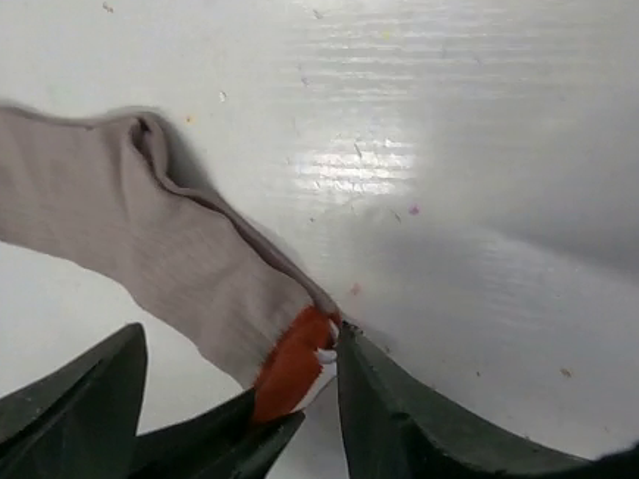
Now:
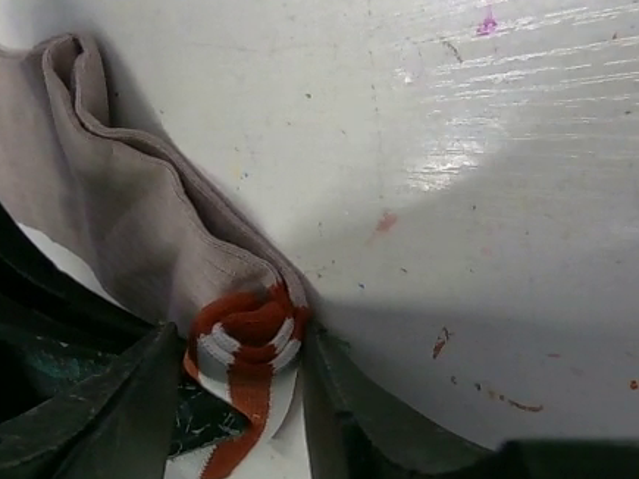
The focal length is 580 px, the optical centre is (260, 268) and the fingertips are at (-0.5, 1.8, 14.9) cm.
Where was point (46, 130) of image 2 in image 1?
[104, 185]
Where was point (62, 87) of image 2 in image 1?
[141, 157]
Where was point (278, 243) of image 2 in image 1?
[312, 277]
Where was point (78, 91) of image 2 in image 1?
[155, 161]
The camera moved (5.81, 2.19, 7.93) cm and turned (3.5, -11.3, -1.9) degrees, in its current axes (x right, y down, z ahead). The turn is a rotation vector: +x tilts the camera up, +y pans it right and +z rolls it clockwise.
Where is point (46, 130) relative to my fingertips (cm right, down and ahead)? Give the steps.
In image 1: (104, 185)
Lens distortion: small
Without the rotation = (104, 185) rotated by (-3.5, 11.3, 1.9) degrees = (225, 220)
Disparity in x = 225 - 46 = 179 px
Pixels from centre = 225 - 260 = -35 px
Depth = (focal length · move right - pixels from centre · move ahead) / disparity = (580 · 5.81 - (-35) · 7.93) / 179 = (3369.8 - (-277.55)) / 179 = 3647.35 / 179 = 20.4 cm
Right of the camera = (x - centre x) · depth / focal length = (46 - 260) · 20.4 / 580 = -7.5 cm
Down from the camera = (y - centre y) · depth / focal length = (130 - 268) · 20.4 / 580 = -4.9 cm
Offset = (right, down, depth) - fingertips = (-7.5, -4.9, 20.4) - (-0.5, 1.8, 14.9) = (-7.0, -6.7, 5.5) cm
Between the fingers? no
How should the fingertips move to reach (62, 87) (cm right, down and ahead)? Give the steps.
In image 1: (141, 157)
Lens distortion: small
Without the rotation = (141, 157) rotated by (-3.5, 11.3, 1.9) degrees = (261, 193)
Disparity in x = 261 - 62 = 199 px
Pixels from centre = 261 - 260 = 1 px
Depth = (focal length · move right - pixels from centre · move ahead) / disparity = (580 · 5.81 - 1 · 7.93) / 199 = (3369.8 - 7.93) / 199 = 3361.87 / 199 = 16.9 cm
Right of the camera = (x - centre x) · depth / focal length = (62 - 260) · 16.9 / 580 = -5.8 cm
Down from the camera = (y - centre y) · depth / focal length = (87 - 268) · 16.9 / 580 = -5.3 cm
Offset = (right, down, depth) - fingertips = (-5.8, -5.3, 16.9) - (-0.5, 1.8, 14.9) = (-5.3, -7.1, 2.0) cm
Between the fingers? no
